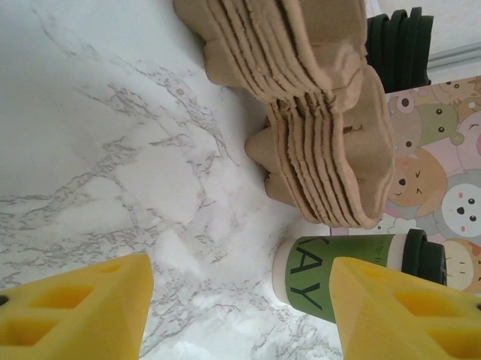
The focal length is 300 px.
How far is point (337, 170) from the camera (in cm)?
17.4
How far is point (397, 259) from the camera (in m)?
0.192
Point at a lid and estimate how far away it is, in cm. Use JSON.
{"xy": [423, 256], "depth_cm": 19.2}
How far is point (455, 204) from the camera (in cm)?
28.1
